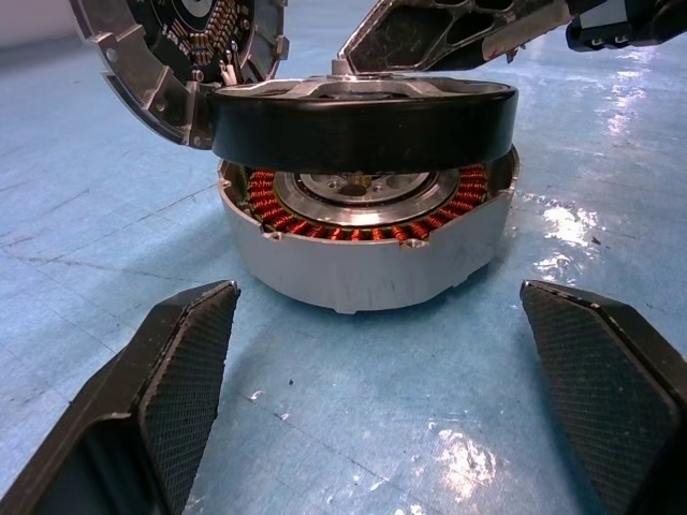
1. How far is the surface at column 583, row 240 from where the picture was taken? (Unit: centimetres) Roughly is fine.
approximately 15 cm
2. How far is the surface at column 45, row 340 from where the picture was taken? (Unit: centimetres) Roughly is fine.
approximately 13 cm
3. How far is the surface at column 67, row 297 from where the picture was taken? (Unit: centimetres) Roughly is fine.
approximately 14 cm
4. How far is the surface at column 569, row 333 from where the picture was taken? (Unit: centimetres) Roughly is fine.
approximately 8 cm
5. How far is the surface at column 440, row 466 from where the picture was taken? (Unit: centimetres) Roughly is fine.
approximately 9 cm
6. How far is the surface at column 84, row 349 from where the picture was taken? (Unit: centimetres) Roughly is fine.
approximately 13 cm
